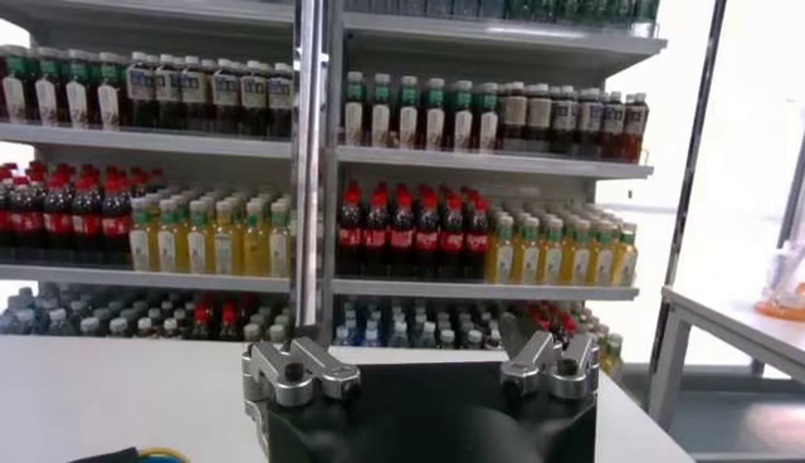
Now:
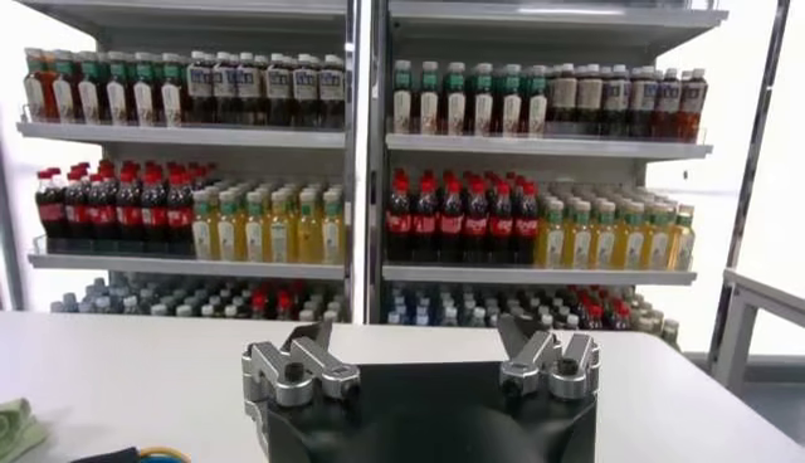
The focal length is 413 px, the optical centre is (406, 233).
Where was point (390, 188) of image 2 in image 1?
[341, 200]
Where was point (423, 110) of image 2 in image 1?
[374, 122]
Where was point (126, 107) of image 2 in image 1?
[57, 107]
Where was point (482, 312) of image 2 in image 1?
[432, 327]
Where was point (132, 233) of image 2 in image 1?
[62, 241]
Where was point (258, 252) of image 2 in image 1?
[201, 263]
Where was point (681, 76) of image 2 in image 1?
[625, 99]
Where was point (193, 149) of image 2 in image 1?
[136, 153]
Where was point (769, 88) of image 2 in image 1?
[702, 114]
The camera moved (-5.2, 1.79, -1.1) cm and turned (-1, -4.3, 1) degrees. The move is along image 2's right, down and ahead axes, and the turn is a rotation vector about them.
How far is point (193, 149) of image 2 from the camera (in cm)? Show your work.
In image 1: (136, 153)
Lens distortion: small
With the camera's turn undone = (136, 153) rotated by (1, 4.3, -1) degrees = (176, 153)
Disparity in x = 176 − 193 = -17 px
Pixels from centre = 176 − 406 = -230 px
Depth = (focal length × move right − pixels from centre × move ahead) ÷ disparity = (413 × (-5.2) − (-230) × (-1.1)) ÷ (-17) = (-2147.6 − 253) ÷ (-17) = -2400.6 ÷ (-17) = 141.2 cm
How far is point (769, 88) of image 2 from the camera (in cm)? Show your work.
In image 1: (702, 114)
Lens distortion: small
With the camera's turn undone = (702, 114) rotated by (1, 4.3, -1) degrees = (751, 93)
Disparity in x = 751 − 769 = -18 px
Pixels from centre = 751 − 406 = 345 px
Depth = (focal length × move right − pixels from centre × move ahead) ÷ disparity = (413 × (-5.2) − 345 × (-1.1)) ÷ (-18) = (-2147.6 − (-379.5)) ÷ (-18) = -1768.1 ÷ (-18) = 98.2 cm
